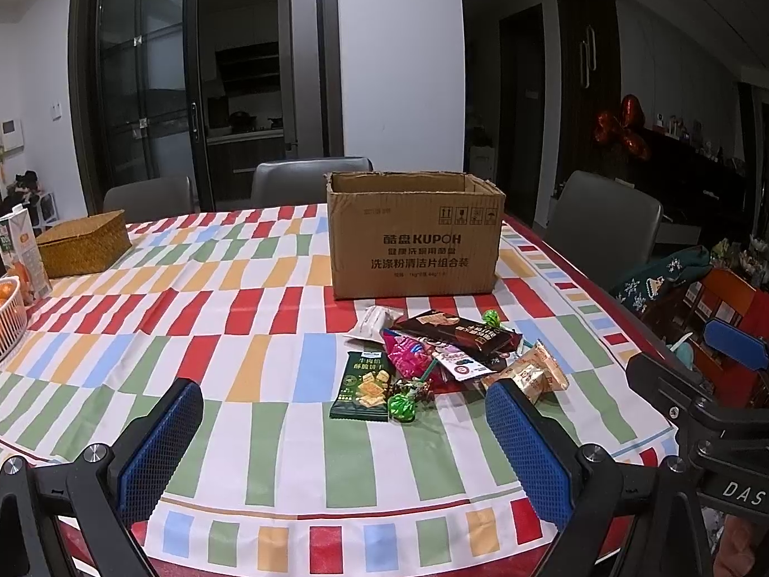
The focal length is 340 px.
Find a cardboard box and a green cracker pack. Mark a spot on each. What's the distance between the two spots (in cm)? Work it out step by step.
Cardboard box: pixel (392, 224), depth ~ 42.7 cm
Green cracker pack: pixel (368, 371), depth ~ 34.1 cm
Offset in the image plane ~ 16.7 cm
Depth offset = 42.7 - 34.1 = 8.6 cm
Distance = sqrt(offset in the image plane**2 + depth offset**2) = sqrt(16.7**2 + 8.6**2) = 18.8 cm
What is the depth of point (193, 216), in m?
0.899
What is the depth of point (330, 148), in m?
1.573
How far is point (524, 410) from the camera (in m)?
0.084
